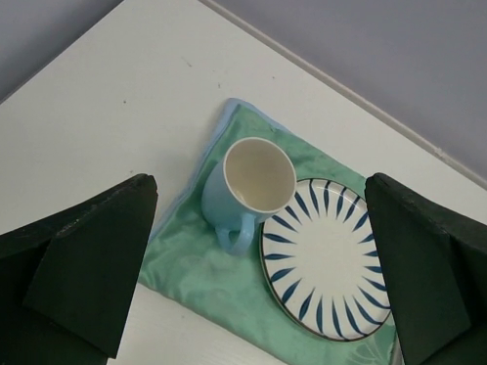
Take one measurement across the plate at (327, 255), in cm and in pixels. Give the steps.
Real span ~ 19.4 cm
Edge pixels: (301, 180), (339, 339)
Span in the image = sqrt((339 - 301)**2 + (339 - 180)**2) = 163 px
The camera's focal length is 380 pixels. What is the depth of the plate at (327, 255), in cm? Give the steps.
Depth = focal length * real span / span in the image = 380 * 19.4 / 163 = 45.2 cm
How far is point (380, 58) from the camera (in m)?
0.64
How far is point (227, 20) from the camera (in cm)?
66.9
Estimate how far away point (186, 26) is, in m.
0.59
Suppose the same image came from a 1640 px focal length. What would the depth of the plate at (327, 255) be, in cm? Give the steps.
Depth = focal length * real span / span in the image = 1640 * 19.4 / 163 = 195.2 cm
